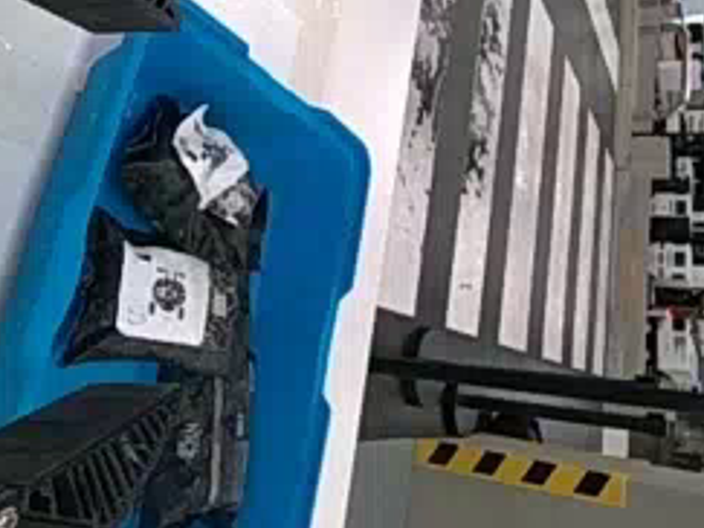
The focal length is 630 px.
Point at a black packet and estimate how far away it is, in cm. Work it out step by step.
Position in the image: (221, 242)
Edge pixels: (135, 135), (260, 260)
Apparent size = √((260 − 135)² + (260 − 135)²) = 177 px
Physical size ≈ 11.6 cm
Distance = focal length × physical size / apparent size = 630 × 11.6 / 177 = 41.3 cm
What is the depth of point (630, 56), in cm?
695.3
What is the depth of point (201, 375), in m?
0.407
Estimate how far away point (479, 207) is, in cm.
312.3
